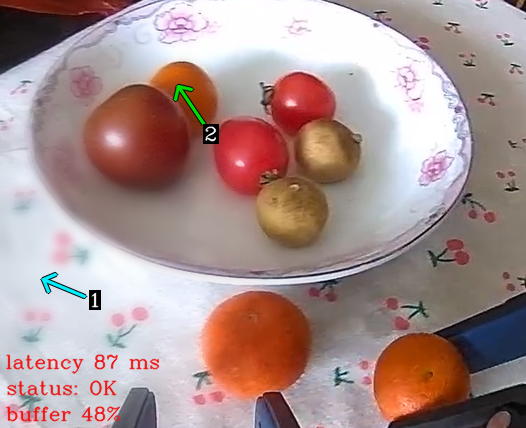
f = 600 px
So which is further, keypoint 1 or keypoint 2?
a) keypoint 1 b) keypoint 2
b
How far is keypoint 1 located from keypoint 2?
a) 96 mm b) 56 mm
a
